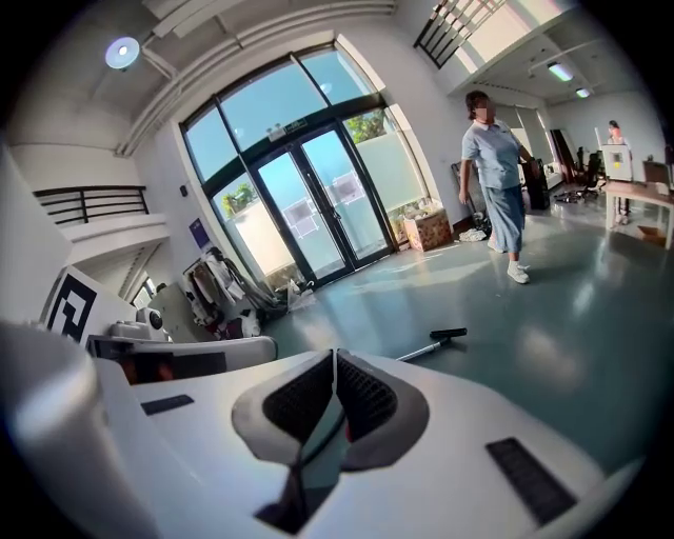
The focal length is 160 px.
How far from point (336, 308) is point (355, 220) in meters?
1.466

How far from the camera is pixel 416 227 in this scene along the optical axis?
212.7cm

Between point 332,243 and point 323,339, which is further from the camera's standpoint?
point 332,243

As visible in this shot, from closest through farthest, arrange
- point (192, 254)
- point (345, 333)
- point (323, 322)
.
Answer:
point (345, 333)
point (323, 322)
point (192, 254)

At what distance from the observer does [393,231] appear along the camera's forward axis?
259.0cm

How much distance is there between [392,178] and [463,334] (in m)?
2.501

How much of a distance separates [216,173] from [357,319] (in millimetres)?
3207

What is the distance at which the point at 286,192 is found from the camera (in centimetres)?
234.9

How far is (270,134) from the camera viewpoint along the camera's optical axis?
6.452 feet

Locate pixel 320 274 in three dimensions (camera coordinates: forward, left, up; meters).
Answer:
(2.809, 0.257, -0.034)

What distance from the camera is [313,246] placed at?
264.3 centimetres

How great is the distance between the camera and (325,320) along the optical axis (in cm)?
181.6

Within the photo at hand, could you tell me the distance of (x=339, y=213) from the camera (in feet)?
8.167

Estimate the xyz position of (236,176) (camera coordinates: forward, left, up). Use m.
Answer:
(2.195, 1.650, 1.607)

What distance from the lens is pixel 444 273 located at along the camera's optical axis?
1524mm

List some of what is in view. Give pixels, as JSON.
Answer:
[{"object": "person", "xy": [496, 179]}]

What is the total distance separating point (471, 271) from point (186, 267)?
13.473 feet

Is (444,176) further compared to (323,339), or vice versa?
(444,176)
